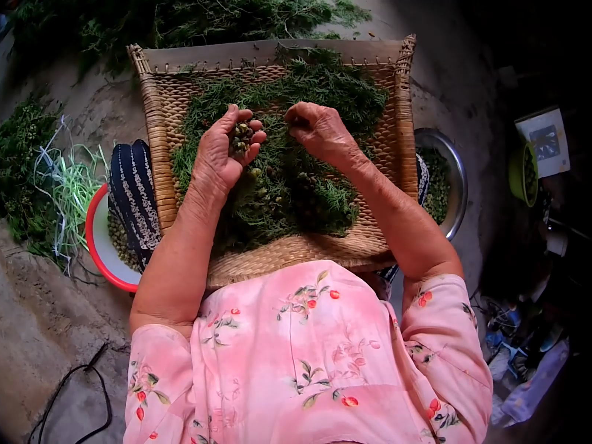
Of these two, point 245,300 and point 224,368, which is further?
point 245,300

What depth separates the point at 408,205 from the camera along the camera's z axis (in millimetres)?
274

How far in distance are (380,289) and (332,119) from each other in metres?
0.31

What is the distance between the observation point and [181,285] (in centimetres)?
23.8

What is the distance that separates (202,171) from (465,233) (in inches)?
49.33

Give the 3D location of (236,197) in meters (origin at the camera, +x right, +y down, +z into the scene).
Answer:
(-0.091, -0.037, 0.343)

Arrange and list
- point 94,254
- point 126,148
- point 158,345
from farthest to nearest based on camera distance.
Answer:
point 94,254, point 126,148, point 158,345

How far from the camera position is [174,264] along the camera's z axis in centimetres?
23.6

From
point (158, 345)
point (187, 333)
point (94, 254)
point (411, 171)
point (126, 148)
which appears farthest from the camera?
point (94, 254)

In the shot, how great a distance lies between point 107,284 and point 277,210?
0.80 metres

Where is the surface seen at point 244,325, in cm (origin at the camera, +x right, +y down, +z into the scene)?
(-5.6, 11.8, 23.4)

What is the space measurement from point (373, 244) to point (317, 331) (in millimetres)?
217

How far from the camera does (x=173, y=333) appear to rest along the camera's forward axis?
21.0cm

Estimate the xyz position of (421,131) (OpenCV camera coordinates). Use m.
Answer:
(0.439, -0.305, 0.652)

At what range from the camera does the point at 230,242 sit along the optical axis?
0.38 meters

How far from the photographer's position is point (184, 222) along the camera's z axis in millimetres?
251

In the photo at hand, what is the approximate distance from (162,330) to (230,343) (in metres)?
0.08

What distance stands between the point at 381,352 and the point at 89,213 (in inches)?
32.86

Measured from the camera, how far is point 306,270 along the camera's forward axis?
0.30m

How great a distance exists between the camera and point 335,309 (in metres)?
0.26

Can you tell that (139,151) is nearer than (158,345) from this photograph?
No

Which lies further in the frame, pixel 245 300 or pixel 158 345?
pixel 245 300

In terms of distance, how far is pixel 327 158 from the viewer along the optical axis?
28.7 cm
